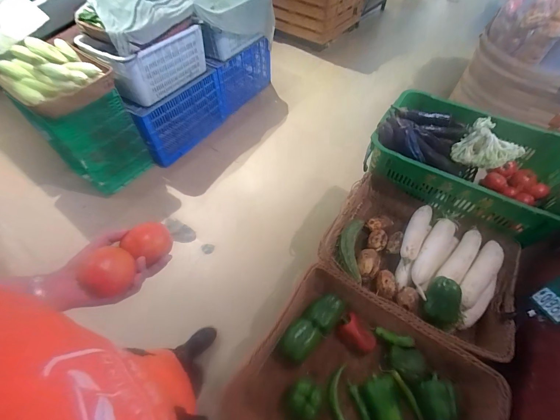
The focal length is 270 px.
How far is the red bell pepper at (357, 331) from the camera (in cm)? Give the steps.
Opposite edges: (346, 315), (374, 348)
Actual span ≈ 10.9 cm
Span in pixels = √((374 − 346)² + (348 − 315)²) = 43 px
Depth = focal length × actual span / span in pixels = 270 × 10.9 / 43 = 68.4 cm
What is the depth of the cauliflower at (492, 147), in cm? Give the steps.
Opposite edges: (477, 118), (520, 157)
Actual span ≈ 18.5 cm
Span in pixels = √((520 − 477)² + (157 − 118)²) = 58 px
Depth = focal length × actual span / span in pixels = 270 × 18.5 / 58 = 86.1 cm
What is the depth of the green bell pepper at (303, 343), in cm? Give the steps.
Opposite edges: (312, 323), (284, 356)
Actual span ≈ 10.8 cm
Span in pixels = √((312 − 284)² + (356 − 323)²) = 43 px
Depth = focal length × actual span / span in pixels = 270 × 10.8 / 43 = 67.8 cm
